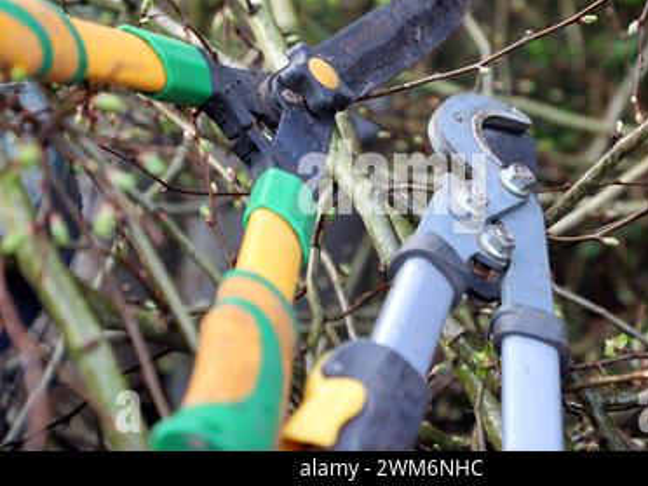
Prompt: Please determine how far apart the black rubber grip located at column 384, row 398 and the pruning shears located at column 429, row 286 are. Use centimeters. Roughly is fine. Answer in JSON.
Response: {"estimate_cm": 10}

